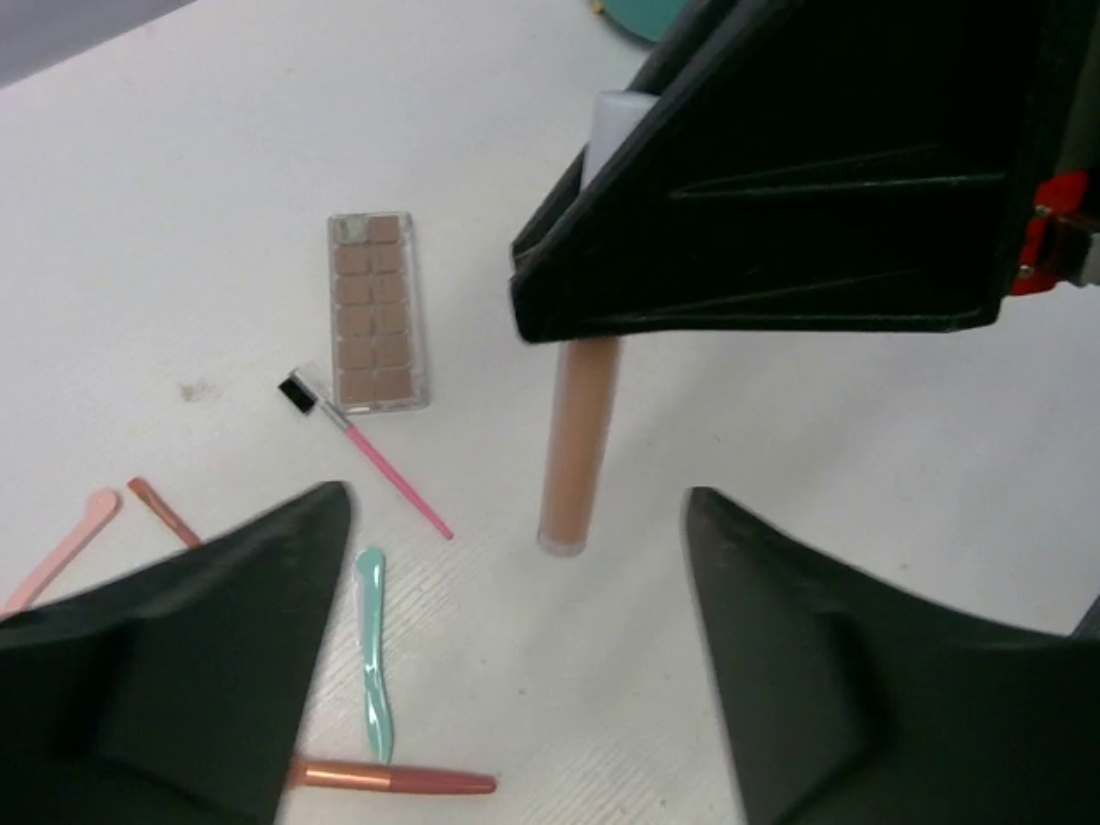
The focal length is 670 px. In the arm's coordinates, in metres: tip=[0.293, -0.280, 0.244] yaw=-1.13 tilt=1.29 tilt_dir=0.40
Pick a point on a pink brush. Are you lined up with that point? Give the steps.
Pink brush: at (370, 451)
Where the gripper would land if it went straight down: (478, 620)
Offset right in the image ≈ -0.064 m
Offset up in the image ≈ 0.090 m
Image right, in the arm's axes = (cos(yaw), sin(yaw)) = (cos(-1.13), sin(-1.13)) = (0.427, -0.904)
Image up, in the arm's axes = (-sin(yaw), cos(yaw)) = (0.904, 0.427)
Move = offset right * image right + offset up * image up = -0.064 * (0.427, -0.904) + 0.090 * (0.904, 0.427) = (0.054, 0.096) m
Target = tip + move = (0.293, -0.280) + (0.054, 0.096) = (0.347, -0.184) m
Distance to move = sqrt(0.054^2 + 0.096^2) = 0.110 m
Lined up (within 0.02 m)? 0.110 >= 0.02, so no
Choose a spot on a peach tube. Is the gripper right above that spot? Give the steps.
Peach tube: at (578, 430)
Where the gripper would land if it went straight down: (478, 620)
Offset right in the image ≈ 0.011 m
Offset up in the image ≈ 0.011 m
Image right, in the arm's axes = (cos(yaw), sin(yaw)) = (cos(-1.13), sin(-1.13)) = (0.427, -0.904)
Image up, in the arm's axes = (-sin(yaw), cos(yaw)) = (0.904, 0.427)
Move = offset right * image right + offset up * image up = 0.011 * (0.427, -0.904) + 0.011 * (0.904, 0.427) = (0.015, -0.005) m
Target = tip + move = (0.293, -0.280) + (0.015, -0.005) = (0.308, -0.285) m
Distance to move = sqrt(0.015^2 + (-0.005)^2) = 0.016 m
Lined up (within 0.02 m)? 0.016 < 0.02, so yes
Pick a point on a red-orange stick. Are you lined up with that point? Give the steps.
Red-orange stick: at (397, 781)
Where the gripper would land if it went straight down: (478, 620)
Offset right in the image ≈ -0.035 m
Offset up in the image ≈ -0.075 m
Image right, in the arm's axes = (cos(yaw), sin(yaw)) = (cos(-1.13), sin(-1.13)) = (0.427, -0.904)
Image up, in the arm's axes = (-sin(yaw), cos(yaw)) = (0.904, 0.427)
Move = offset right * image right + offset up * image up = -0.035 * (0.427, -0.904) + (-0.075) * (0.904, 0.427) = (-0.083, 0.000) m
Target = tip + move = (0.293, -0.280) + (-0.083, 0.000) = (0.210, -0.280) m
Distance to move = sqrt((-0.083)^2 + 0.000^2) = 0.083 m
Lined up (within 0.02 m)? 0.083 >= 0.02, so no
